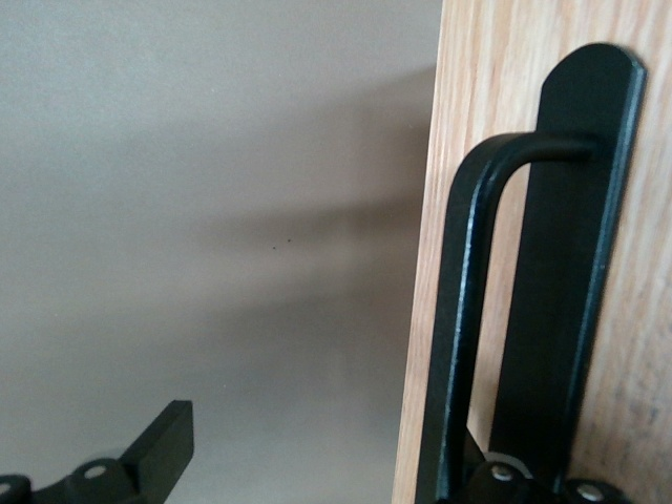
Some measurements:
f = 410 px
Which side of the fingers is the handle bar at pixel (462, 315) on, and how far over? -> 4.1 cm to the right
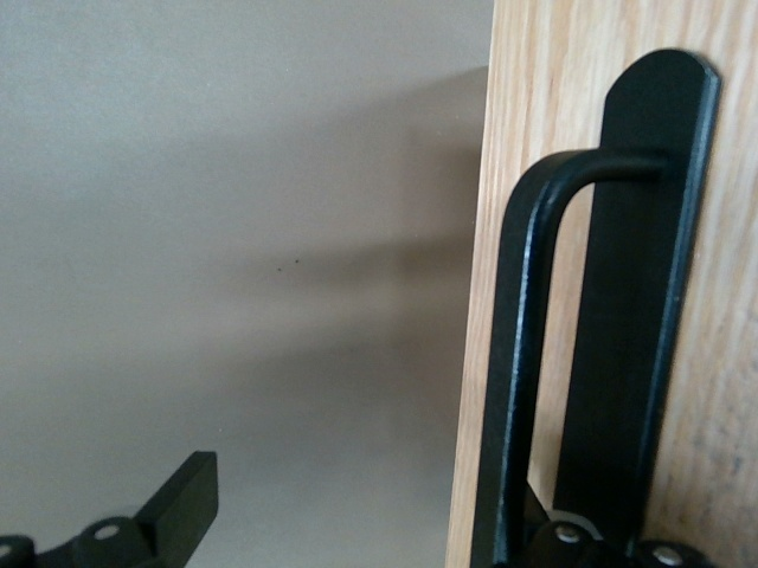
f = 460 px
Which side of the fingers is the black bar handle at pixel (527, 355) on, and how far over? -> 4.2 cm to the right
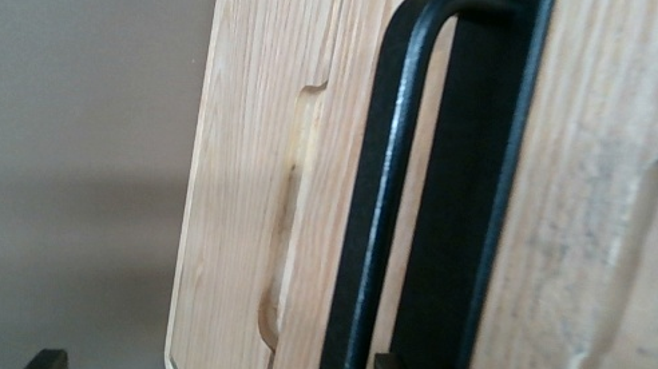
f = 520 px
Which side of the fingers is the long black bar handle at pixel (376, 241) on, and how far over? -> 4.1 cm to the right
